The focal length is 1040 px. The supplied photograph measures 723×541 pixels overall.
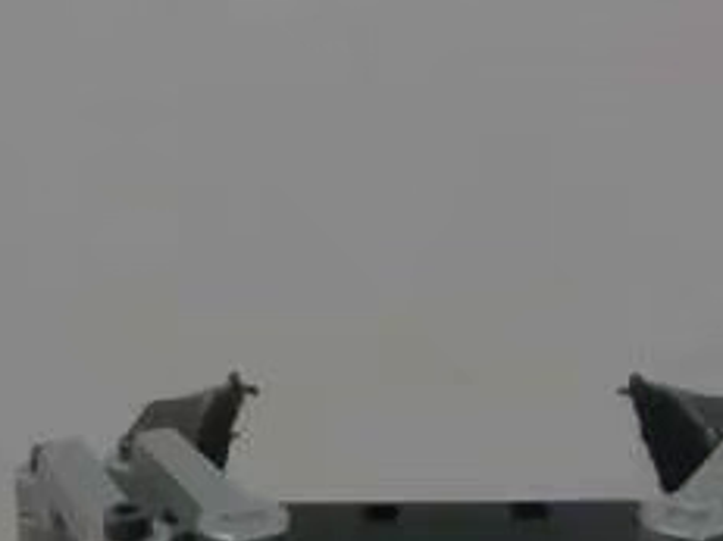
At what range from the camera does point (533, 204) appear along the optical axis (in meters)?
0.666

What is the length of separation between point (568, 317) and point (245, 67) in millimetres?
258

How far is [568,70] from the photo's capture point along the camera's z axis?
2.224 feet

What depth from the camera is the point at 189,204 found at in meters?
0.621

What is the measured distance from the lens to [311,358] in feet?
2.068

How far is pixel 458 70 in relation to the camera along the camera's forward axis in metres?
0.661

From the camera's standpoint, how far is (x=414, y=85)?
0.655 m

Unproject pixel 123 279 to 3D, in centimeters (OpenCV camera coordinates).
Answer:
(-13.9, 0.4, 61.1)

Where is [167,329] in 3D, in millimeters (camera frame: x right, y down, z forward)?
(-114, 34, 614)

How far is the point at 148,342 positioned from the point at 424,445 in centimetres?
17.7

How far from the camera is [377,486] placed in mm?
633

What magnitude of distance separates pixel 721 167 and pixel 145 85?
0.387 meters

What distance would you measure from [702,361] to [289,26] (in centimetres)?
34.5

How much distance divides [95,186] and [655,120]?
0.368m

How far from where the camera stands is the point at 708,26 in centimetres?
70.2

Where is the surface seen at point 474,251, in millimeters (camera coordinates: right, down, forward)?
(71, -13, 655)

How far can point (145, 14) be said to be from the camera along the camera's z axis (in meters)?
0.624

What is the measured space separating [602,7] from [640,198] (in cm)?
13.2
